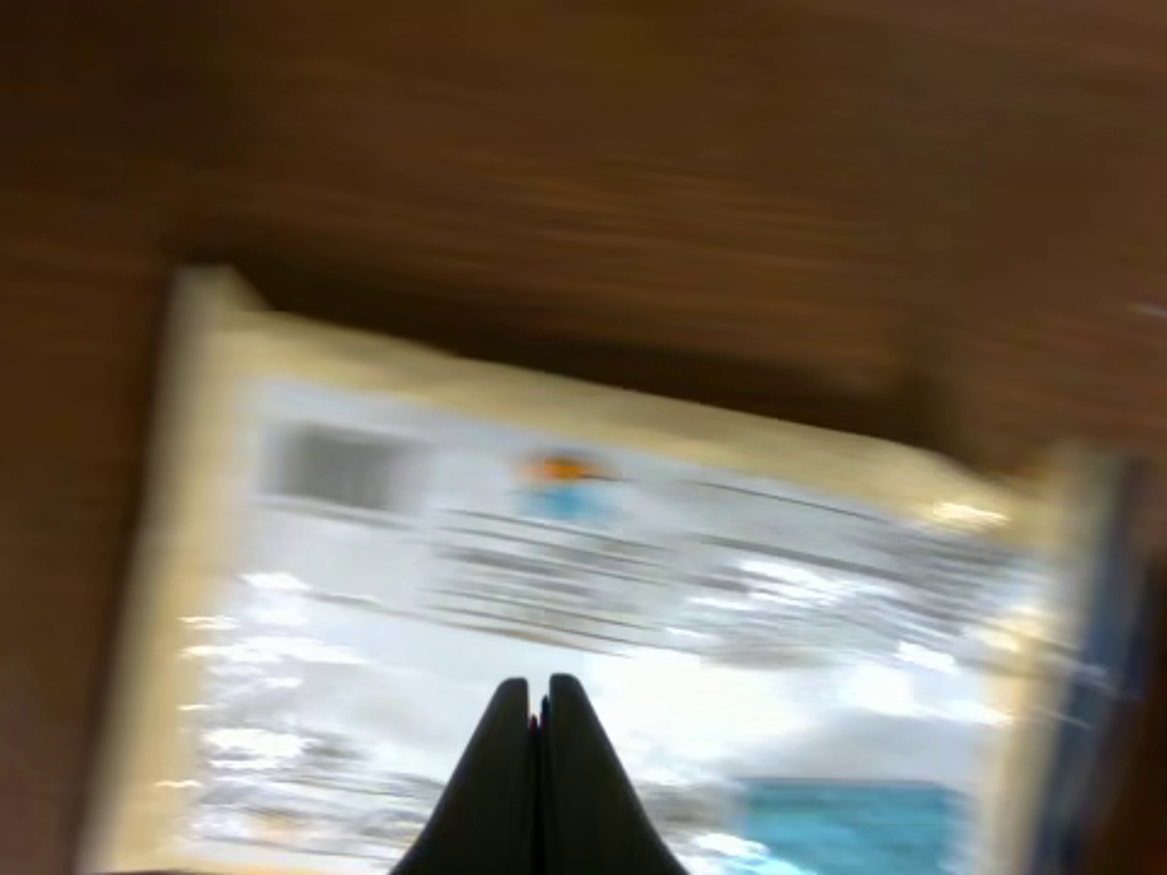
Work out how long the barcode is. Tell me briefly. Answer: The actual length of the barcode is close to 2.7 centimeters.
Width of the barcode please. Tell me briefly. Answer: The breadth of the barcode is about 1.8 centimeters.
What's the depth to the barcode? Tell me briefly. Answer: From the viewpoint of this photo, the barcode is 18.9 centimeters away.
